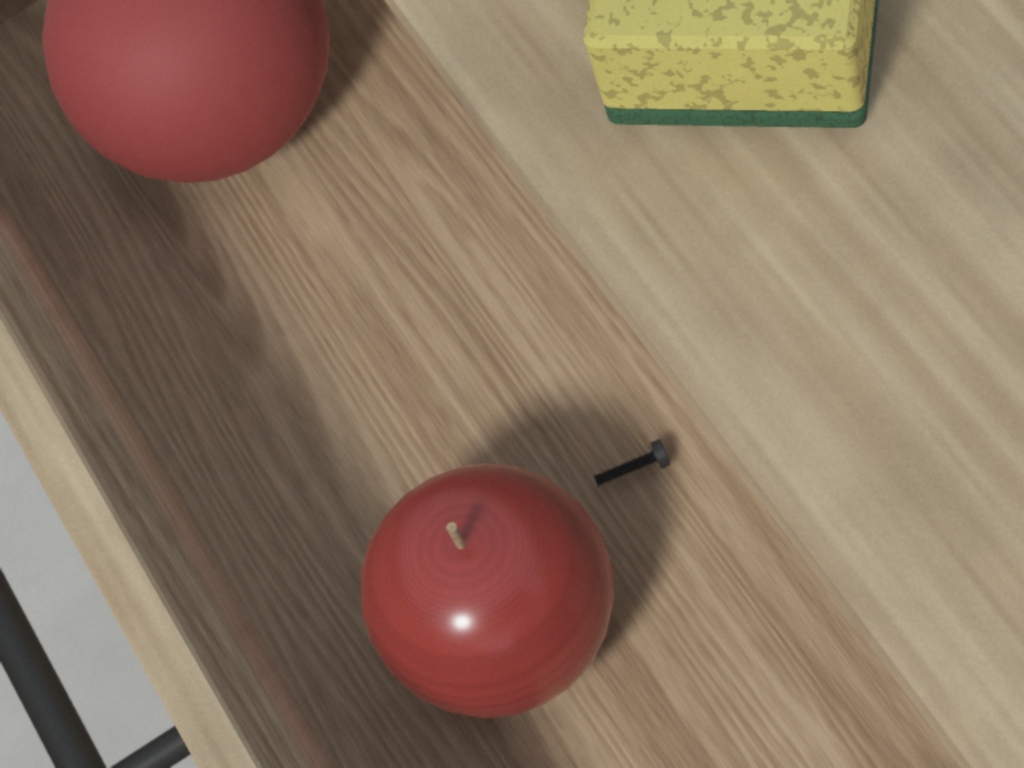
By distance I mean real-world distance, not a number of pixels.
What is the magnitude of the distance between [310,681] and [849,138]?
20.1 centimetres

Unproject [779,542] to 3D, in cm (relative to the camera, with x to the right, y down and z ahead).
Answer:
(6.9, 4.1, 61.3)

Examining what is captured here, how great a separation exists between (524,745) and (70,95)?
0.219 metres

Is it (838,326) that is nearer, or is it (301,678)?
(838,326)

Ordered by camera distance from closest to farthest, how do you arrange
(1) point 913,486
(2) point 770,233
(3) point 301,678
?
(1) point 913,486
(2) point 770,233
(3) point 301,678

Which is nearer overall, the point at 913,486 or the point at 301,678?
the point at 913,486

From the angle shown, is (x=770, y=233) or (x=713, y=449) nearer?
(x=770, y=233)

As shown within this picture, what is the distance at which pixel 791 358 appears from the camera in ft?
1.716

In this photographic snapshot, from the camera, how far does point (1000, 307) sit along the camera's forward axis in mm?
518

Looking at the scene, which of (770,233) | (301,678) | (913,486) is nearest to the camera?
(913,486)

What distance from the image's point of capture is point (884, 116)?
546mm

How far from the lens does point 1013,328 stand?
51.5 cm

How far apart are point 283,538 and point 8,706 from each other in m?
0.401

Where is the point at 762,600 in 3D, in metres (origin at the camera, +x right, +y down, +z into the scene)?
(0.064, 0.055, 0.606)

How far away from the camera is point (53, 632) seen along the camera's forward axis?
101.4cm

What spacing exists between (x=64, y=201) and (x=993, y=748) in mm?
351

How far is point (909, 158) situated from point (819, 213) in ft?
0.079

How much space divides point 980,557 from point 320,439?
0.220 meters

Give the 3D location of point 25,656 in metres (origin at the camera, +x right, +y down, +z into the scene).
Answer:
(-0.120, 0.067, 0.588)

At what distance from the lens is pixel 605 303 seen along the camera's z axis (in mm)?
655

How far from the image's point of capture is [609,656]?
608 millimetres

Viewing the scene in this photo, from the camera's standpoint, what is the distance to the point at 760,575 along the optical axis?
61.0 cm

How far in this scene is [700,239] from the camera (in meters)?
0.541
